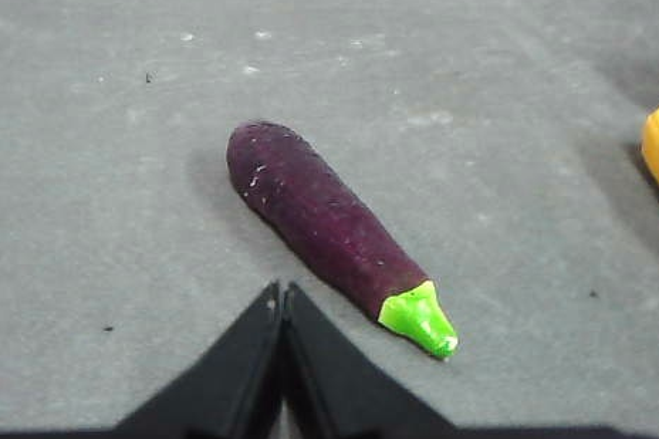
[INFO] width (the eggplant at <327, 226>): 3.8 cm.
[INFO] measured depth of the eggplant at <327, 226>: 28.5 cm.
